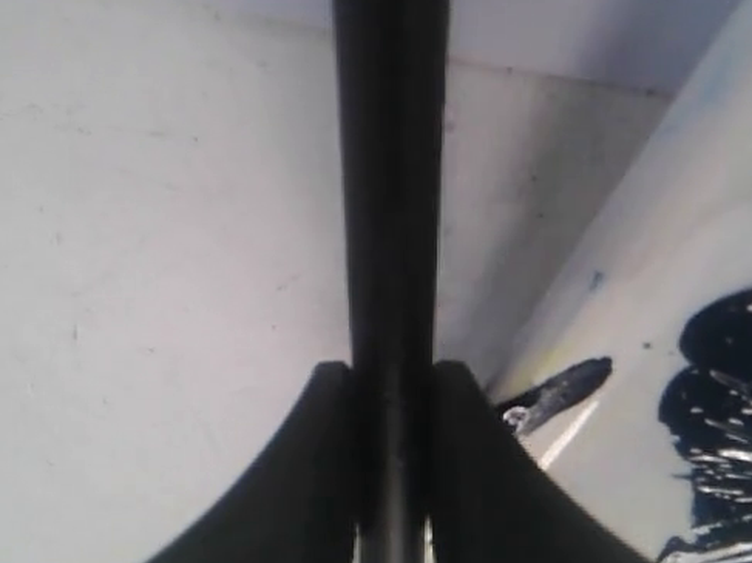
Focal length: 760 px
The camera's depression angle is 48 deg.
